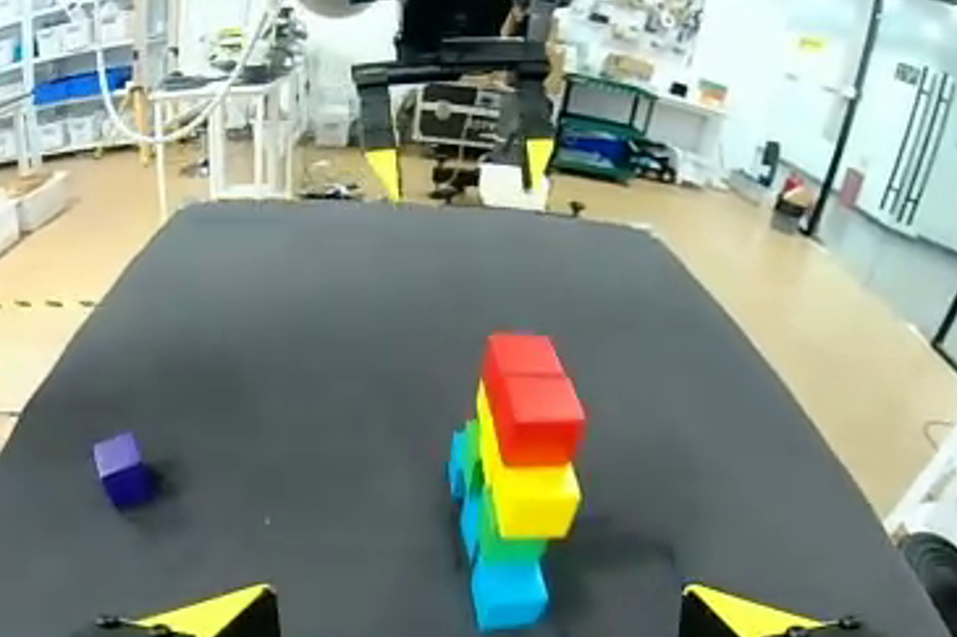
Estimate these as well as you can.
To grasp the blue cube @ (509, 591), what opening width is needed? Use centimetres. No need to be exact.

4 centimetres.

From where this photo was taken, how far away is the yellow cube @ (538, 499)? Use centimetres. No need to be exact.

23 centimetres.

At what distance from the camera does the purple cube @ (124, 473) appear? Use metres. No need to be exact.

0.27 metres.

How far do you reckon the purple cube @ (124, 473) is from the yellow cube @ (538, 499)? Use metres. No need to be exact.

0.24 metres.

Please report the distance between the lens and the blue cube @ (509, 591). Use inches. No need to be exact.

10 inches.

